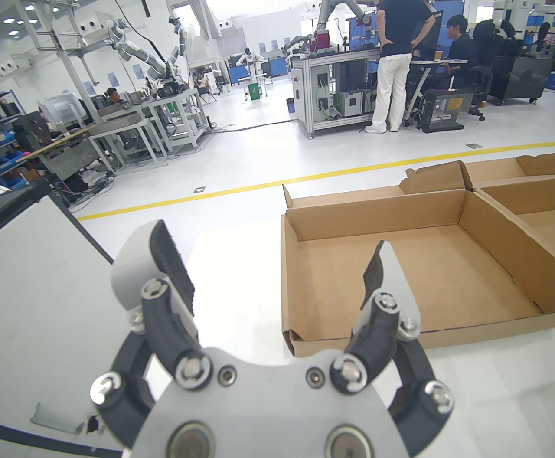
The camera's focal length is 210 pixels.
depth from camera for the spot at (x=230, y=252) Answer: 0.41 m
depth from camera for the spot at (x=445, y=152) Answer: 2.05 m
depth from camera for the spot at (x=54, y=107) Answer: 2.72 m
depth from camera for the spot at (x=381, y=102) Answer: 2.30 m
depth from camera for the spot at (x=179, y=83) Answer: 3.16 m
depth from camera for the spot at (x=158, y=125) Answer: 3.17 m
